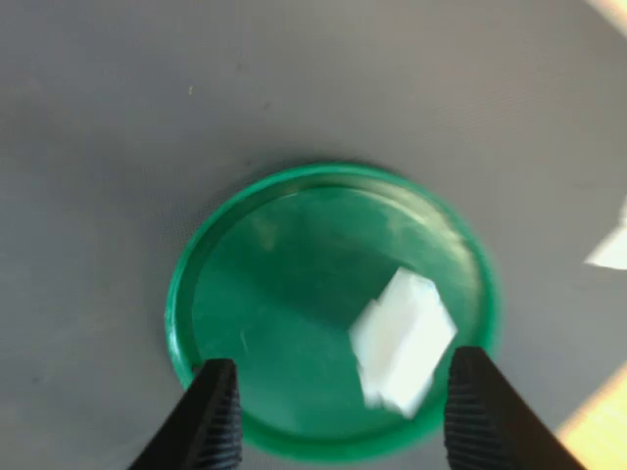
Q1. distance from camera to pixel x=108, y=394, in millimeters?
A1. ~154 mm.

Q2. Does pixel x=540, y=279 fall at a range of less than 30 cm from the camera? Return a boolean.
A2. True

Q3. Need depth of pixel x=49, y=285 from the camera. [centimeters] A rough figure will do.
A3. ~14 cm.

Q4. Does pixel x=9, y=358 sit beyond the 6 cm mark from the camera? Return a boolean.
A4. True

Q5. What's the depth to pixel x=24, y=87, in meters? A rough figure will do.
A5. ~0.13 m.

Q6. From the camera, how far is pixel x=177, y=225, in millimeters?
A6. ~140 mm.

